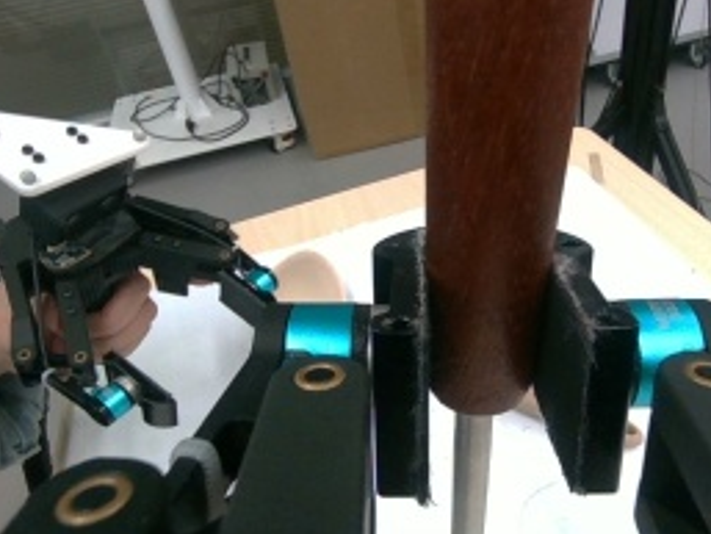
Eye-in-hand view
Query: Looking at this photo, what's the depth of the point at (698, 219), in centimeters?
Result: 54.2
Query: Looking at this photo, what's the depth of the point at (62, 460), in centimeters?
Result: 45.9
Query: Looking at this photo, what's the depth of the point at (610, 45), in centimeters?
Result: 192.9
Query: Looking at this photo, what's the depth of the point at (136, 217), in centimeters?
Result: 33.8
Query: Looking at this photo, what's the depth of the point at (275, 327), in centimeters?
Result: 8.4
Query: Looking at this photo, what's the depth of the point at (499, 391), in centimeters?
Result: 9.7
